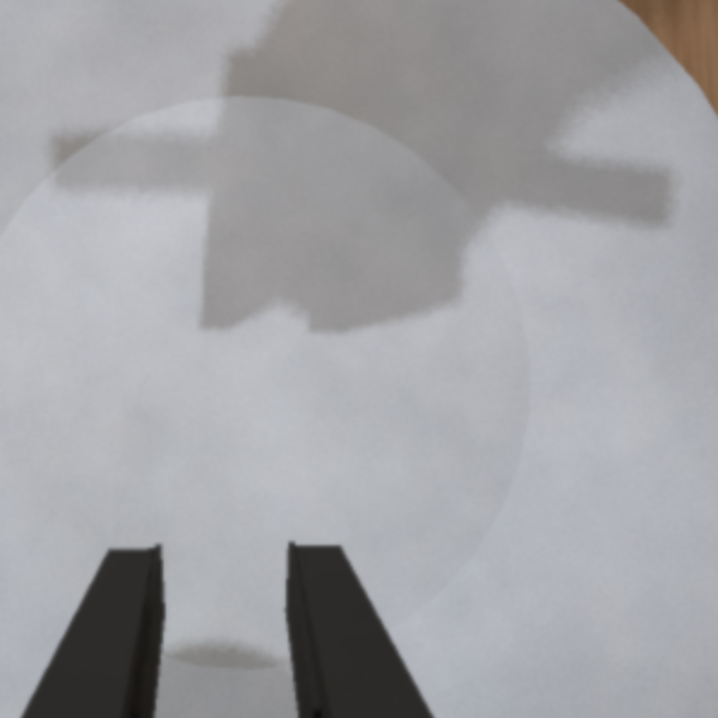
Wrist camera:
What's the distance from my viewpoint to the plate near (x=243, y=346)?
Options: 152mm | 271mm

152mm

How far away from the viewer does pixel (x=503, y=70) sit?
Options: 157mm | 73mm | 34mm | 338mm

157mm

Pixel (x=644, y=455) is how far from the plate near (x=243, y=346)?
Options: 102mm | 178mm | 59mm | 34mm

102mm

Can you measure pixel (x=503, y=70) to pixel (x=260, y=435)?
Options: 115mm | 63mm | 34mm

115mm

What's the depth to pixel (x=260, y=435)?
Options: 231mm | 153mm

153mm

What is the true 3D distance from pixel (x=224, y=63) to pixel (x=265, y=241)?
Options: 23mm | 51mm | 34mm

51mm

